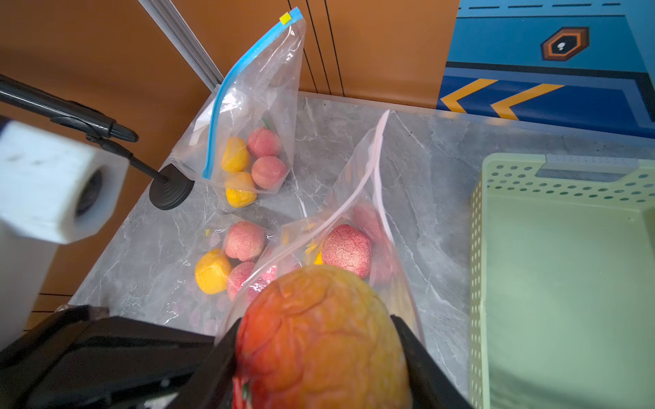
Determine whether the basket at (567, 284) is within 50 centimeters of the end-effector fingertips.
Answer: yes
The peach: nearer than 1.4 centimeters to the end effector's fingertips?
Answer: no
